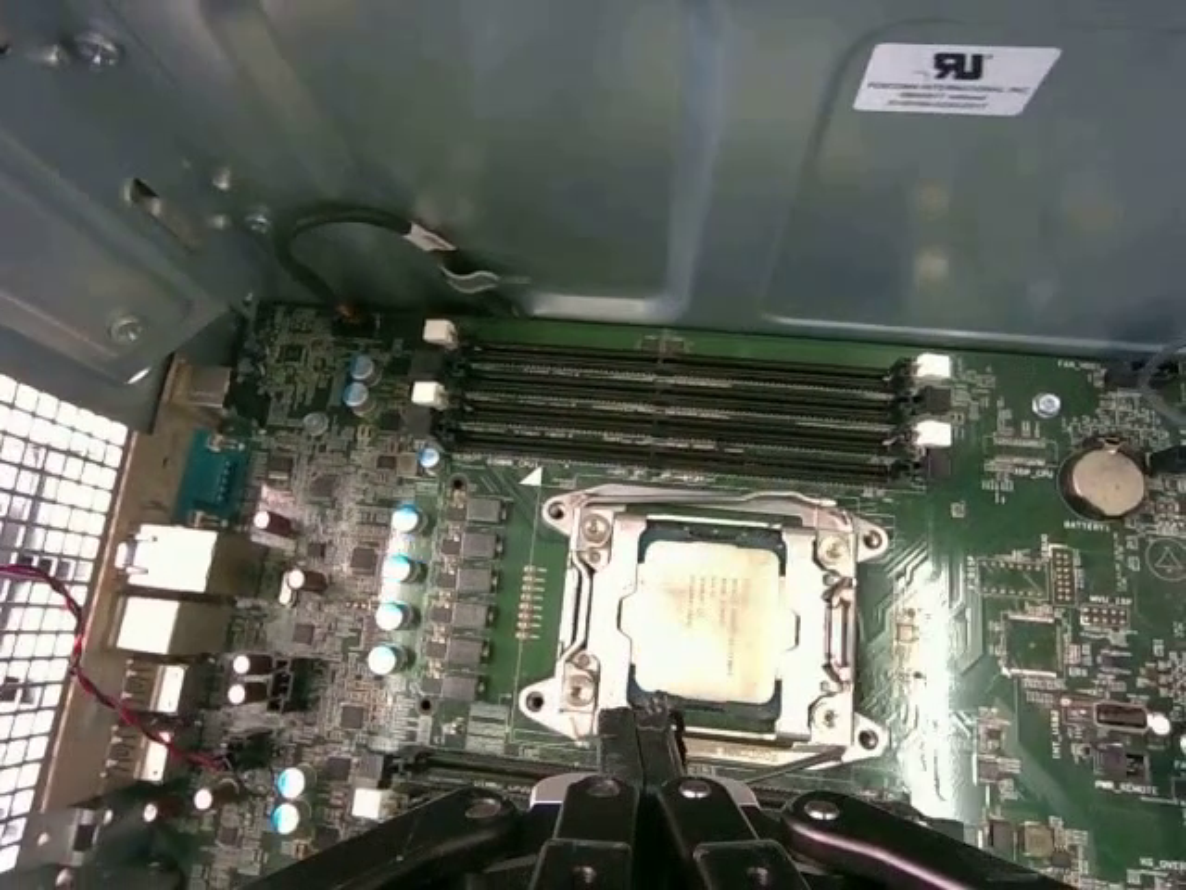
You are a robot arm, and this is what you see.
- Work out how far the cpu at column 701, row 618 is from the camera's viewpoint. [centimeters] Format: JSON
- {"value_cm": 21.0}
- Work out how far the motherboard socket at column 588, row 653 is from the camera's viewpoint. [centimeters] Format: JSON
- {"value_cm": 21.3}
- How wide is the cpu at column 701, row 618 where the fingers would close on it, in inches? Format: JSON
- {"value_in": 1.9}
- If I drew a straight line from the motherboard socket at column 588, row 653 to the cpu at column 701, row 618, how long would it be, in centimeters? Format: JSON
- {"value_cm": 3.4}
